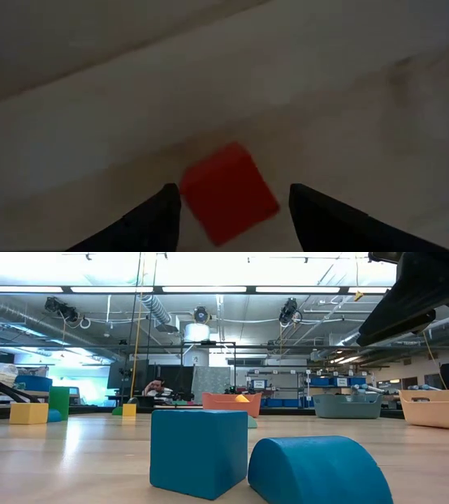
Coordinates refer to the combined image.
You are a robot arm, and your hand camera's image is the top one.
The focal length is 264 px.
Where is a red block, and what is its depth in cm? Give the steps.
Pixel: (228, 193)
Edges: (192, 213), (260, 174)
Apparent size = √((260 - 192)² + (213 - 174)²) = 78 px
Physical size ≈ 3.2 cm
Distance from the camera = focal length × physical size / apparent size = 264 × 3.2 / 78 = 10.8 cm
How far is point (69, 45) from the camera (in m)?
0.116
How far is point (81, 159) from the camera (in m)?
0.125
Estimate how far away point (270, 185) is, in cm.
13.0
